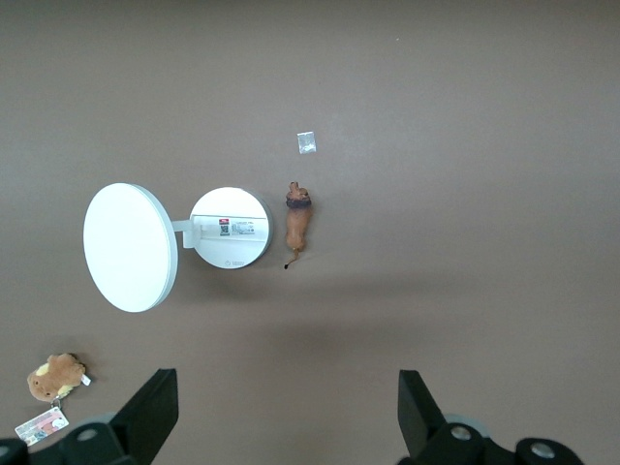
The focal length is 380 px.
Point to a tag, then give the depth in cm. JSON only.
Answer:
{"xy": [42, 426], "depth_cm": 62.8}

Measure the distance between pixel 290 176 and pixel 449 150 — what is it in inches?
9.22

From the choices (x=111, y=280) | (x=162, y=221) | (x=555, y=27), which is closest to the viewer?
(x=162, y=221)

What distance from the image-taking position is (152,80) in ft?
1.841

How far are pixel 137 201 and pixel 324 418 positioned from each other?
45.0 cm

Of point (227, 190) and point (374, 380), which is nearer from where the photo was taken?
point (227, 190)

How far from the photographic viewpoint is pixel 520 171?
0.536 meters

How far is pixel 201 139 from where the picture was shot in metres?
0.565

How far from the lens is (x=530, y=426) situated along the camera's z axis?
570 millimetres

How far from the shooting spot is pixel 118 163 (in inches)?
22.73

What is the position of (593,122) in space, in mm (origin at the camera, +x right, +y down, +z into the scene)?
(394, -160, 523)

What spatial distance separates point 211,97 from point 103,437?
53.4 cm

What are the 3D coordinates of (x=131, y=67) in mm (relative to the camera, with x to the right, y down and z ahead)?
(-274, -255, 561)

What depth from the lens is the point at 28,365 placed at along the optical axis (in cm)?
62.2

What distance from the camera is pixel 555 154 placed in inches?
20.89

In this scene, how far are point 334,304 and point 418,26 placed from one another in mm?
420

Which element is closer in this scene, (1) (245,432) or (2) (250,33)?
(2) (250,33)

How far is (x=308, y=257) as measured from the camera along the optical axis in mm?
571

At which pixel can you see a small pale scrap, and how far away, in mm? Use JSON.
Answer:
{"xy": [307, 142], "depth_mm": 554}
